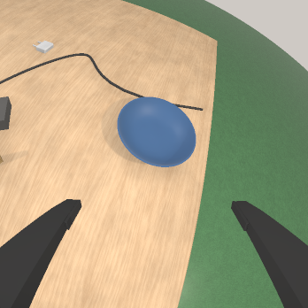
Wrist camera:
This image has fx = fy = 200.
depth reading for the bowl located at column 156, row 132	394 mm
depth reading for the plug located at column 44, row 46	396 mm
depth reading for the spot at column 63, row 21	485 mm
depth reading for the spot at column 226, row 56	2183 mm
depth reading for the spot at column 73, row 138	336 mm
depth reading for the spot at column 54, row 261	238 mm
